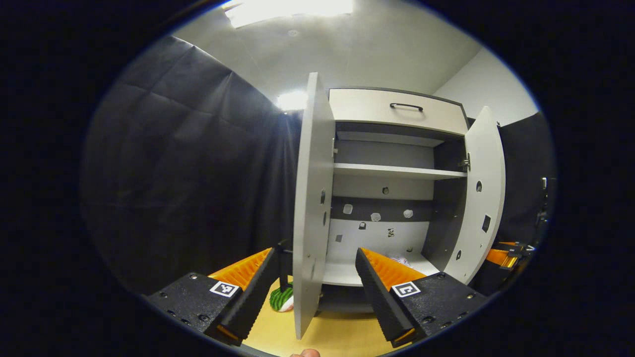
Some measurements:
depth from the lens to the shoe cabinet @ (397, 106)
43.4 cm
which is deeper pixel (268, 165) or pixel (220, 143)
Pixel (268, 165)
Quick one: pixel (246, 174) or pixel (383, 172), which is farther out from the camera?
Pixel (246, 174)
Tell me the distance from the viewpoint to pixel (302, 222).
20.2 cm
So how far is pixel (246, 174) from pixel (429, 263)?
107.6 cm
